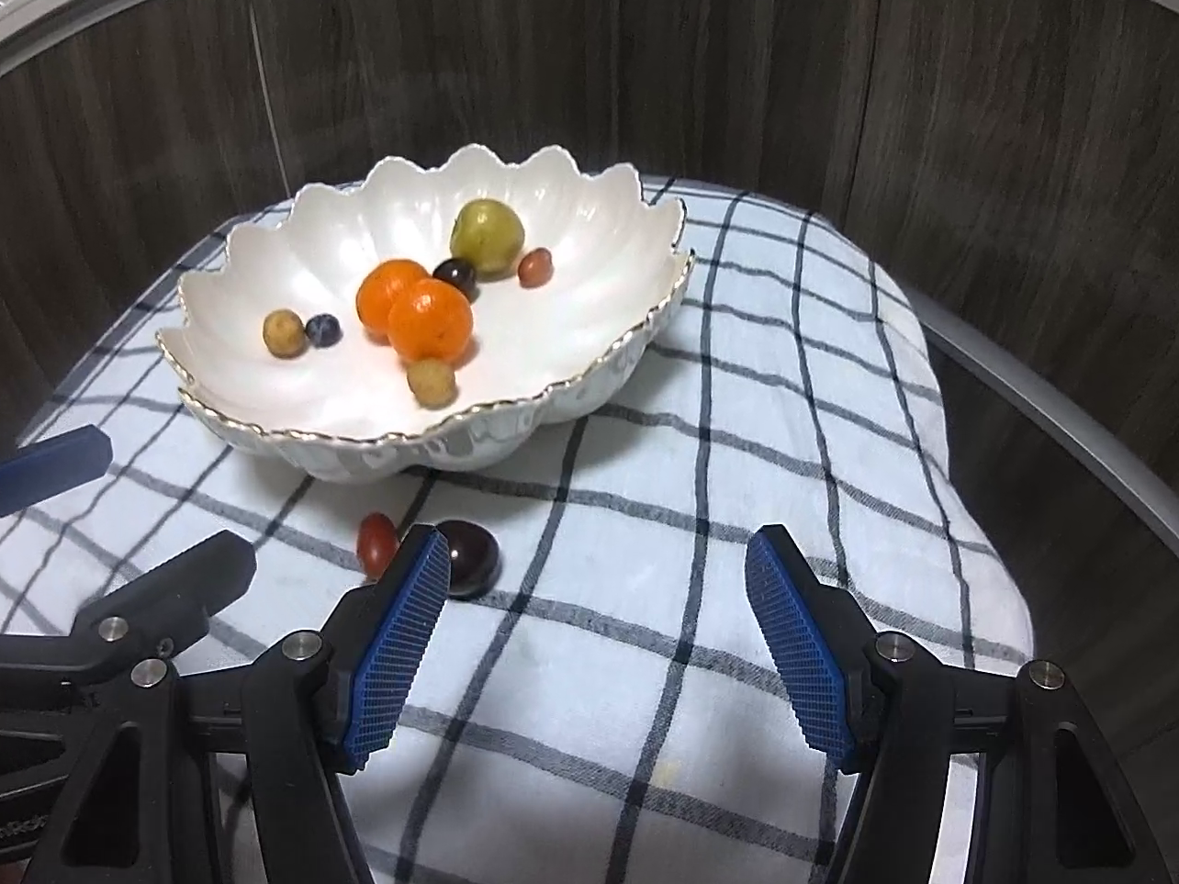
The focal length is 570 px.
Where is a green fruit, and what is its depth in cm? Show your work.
Location: (487, 233)
Opposite edges: (474, 270), (502, 202)
Span in pixels = √((502 − 474)² + (270 − 202)²) = 74 px
Actual span ≈ 4.6 cm
Depth = focal length × actual span ÷ span in pixels = 570 × 4.6 ÷ 74 = 35.4 cm
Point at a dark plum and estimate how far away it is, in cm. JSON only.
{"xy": [471, 556], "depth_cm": 18.9}
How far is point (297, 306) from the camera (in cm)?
33.1
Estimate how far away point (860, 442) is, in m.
0.24
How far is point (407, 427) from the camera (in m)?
0.26
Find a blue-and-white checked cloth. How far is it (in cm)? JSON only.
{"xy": [680, 665], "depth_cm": 17.3}
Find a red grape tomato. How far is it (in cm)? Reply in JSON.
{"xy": [376, 542], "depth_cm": 20.0}
